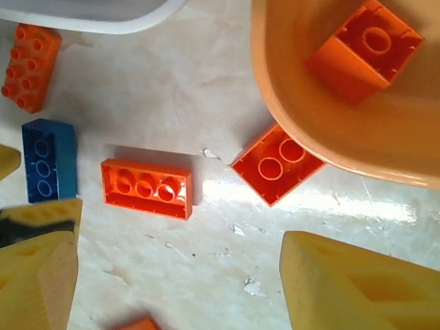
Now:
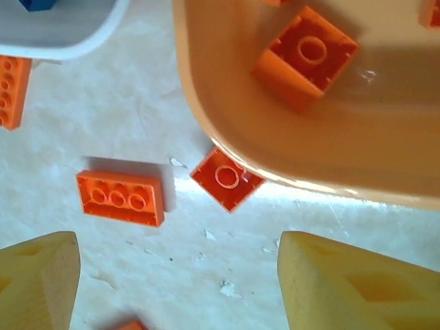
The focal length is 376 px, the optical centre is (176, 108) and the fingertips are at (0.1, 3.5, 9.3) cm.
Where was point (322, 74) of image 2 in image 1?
[388, 65]
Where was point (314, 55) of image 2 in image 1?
[379, 46]
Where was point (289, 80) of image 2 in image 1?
[352, 69]
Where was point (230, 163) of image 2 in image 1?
[277, 153]
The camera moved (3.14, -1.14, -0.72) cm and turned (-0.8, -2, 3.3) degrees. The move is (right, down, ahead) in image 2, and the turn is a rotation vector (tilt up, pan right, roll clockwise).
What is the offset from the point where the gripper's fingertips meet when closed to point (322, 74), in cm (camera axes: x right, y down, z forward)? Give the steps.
In image 1: (388, 65)
Lens distortion: small
Corrected for the turn = (388, 65) rotated by (0.8, 2, -3.3) degrees = (403, 46)
Shift in x = 403 - 322 = 81 px
Pixels from centre = 403 - 176 = 227 px
Depth = (focal length × move right - pixels from centre × move ahead) / shift = (376 × 3.14 - 227 × (-0.72)) / 81 = (1180.64 - (-163.44)) / 81 = 1344.08 / 81 = 16.6 cm
Right of the camera = (x - centre x) × depth / focal length = (322 - 176) × 16.6 / 376 = 6.4 cm
Down from the camera = (y - centre y) × depth / focal length = (74 - 108) × 16.6 / 376 = -1.5 cm
Offset = (right, down, depth) - fingertips = (6.4, -1.5, 16.6) - (0.1, 3.5, 9.3) = (6.3, -5.0, 7.3) cm
Between the fingers? no
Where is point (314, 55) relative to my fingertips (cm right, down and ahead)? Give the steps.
In image 1: (379, 46)
Lens distortion: small
Corrected for the turn = (379, 46) rotated by (0.8, 2, -3.3) degrees = (393, 27)
Shift in x = 393 - 314 = 79 px
Pixels from centre = 393 - 176 = 217 px
Depth = (focal length × move right - pixels from centre × move ahead) / shift = (376 × 3.14 - 217 × (-0.72)) / 79 = (1180.64 - (-156.24)) / 79 = 1336.88 / 79 = 16.9 cm
Right of the camera = (x - centre x) × depth / focal length = (314 - 176) × 16.9 / 376 = 6.2 cm
Down from the camera = (y - centre y) × depth / focal length = (55 - 108) × 16.9 / 376 = -2.4 cm
Offset = (right, down, depth) - fingertips = (6.2, -2.4, 16.9) - (0.1, 3.5, 9.3) = (6.1, -5.9, 7.6) cm
Between the fingers? no
